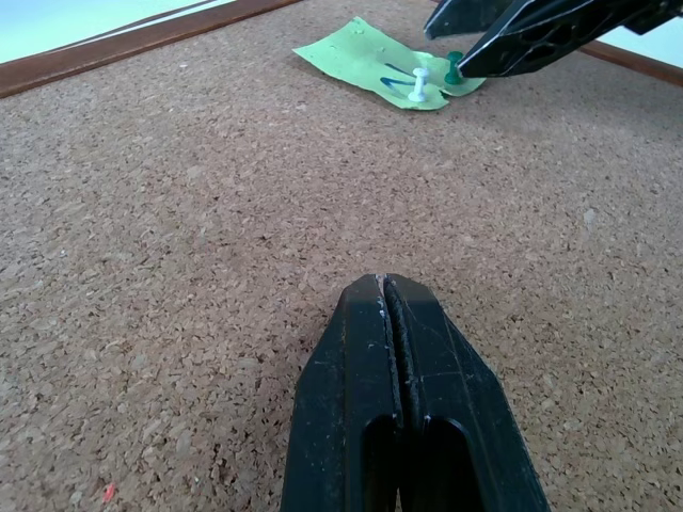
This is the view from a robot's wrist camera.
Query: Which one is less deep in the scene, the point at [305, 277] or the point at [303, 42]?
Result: The point at [305, 277]
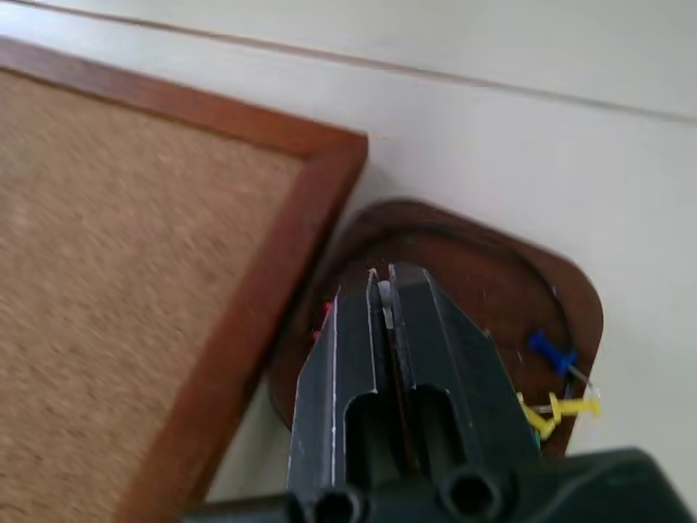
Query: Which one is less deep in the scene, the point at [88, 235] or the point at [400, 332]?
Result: The point at [400, 332]
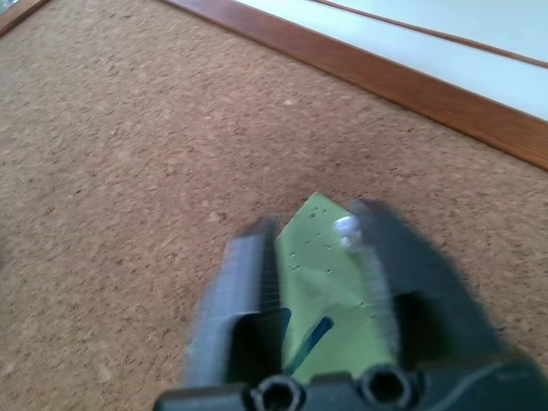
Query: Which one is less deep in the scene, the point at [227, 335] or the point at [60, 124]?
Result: The point at [227, 335]
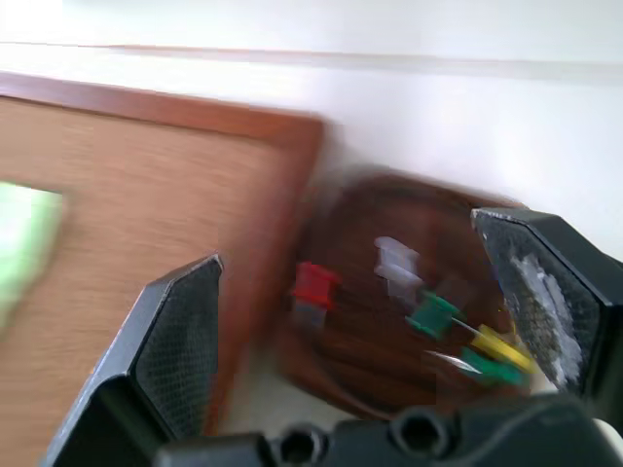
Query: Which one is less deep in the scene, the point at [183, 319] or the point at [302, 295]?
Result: The point at [183, 319]
